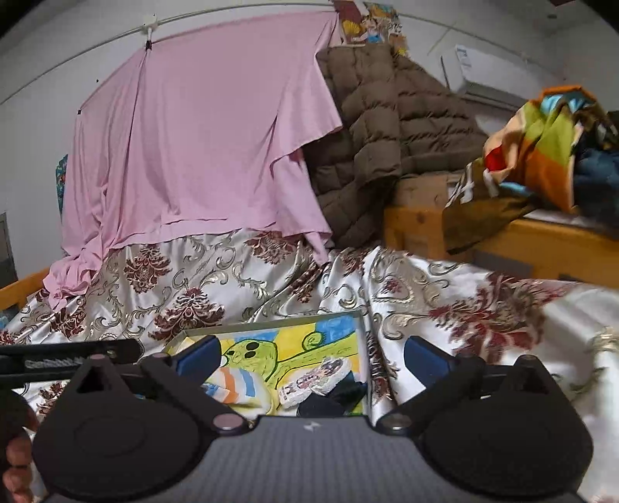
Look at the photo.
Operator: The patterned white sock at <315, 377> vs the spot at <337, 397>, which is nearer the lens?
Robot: the spot at <337, 397>
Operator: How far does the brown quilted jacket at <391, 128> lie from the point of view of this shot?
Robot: 60.5cm
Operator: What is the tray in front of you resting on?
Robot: It is resting on a shiny white fabric with a maroon floral pattern.
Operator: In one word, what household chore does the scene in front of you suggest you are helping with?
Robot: Laundry
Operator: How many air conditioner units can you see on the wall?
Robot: Just one
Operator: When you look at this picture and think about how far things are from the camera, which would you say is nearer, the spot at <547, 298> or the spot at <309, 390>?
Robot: the spot at <547, 298>
